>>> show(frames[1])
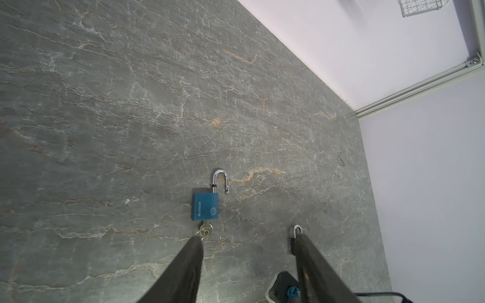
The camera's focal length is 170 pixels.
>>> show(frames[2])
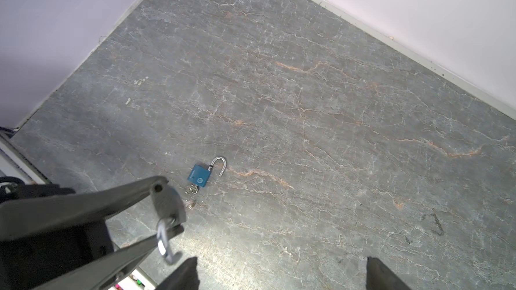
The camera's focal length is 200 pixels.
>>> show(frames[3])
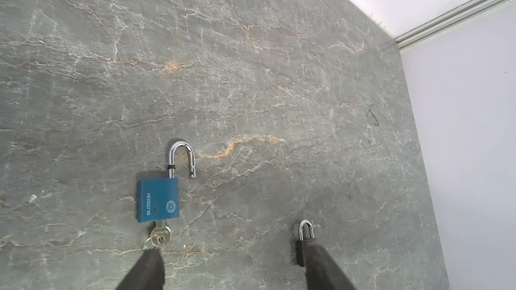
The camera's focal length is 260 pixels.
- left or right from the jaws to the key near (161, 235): left
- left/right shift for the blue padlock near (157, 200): left 6.4 centimetres
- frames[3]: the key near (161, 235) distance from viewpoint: 23.8 centimetres
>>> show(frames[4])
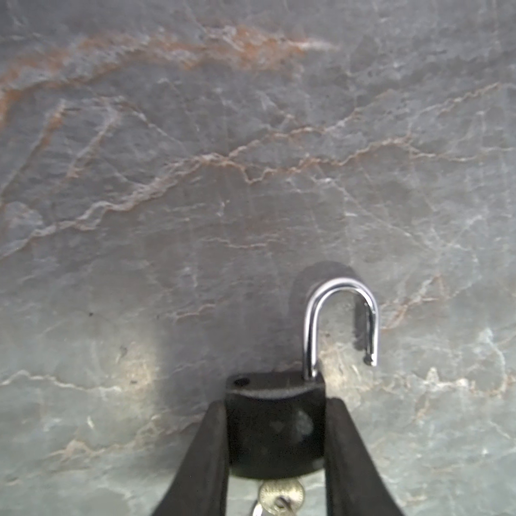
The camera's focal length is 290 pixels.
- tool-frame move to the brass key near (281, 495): right 0.4 centimetres, then down 2.6 centimetres, then back 0.7 centimetres
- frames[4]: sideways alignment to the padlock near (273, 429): right 0.2 centimetres
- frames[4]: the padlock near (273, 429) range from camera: 8.6 centimetres
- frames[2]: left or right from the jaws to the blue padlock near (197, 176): left
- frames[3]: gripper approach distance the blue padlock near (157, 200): 12.1 centimetres
